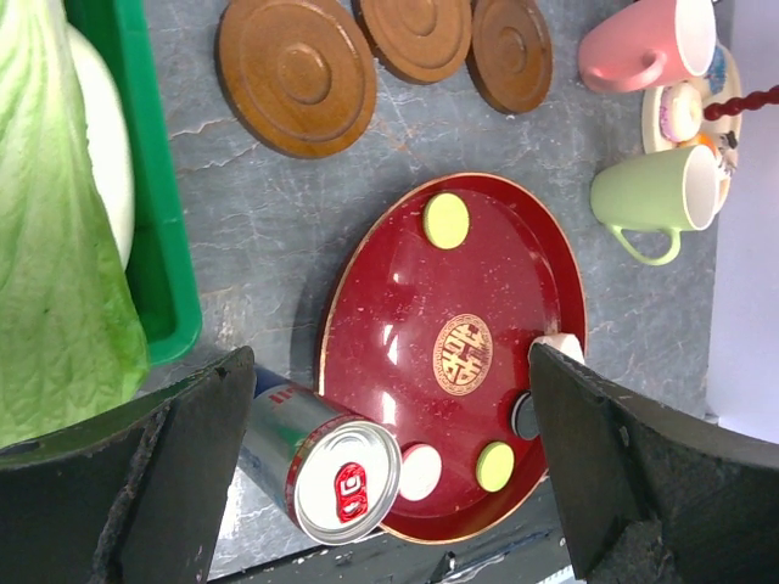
### If I push the green mug from its left side, will it move toward the centre or away from the centre of the photo?
Away from the centre

### Which way should the camera pan to push the green mug out of the frame as quickly as possible: left or right?
Left

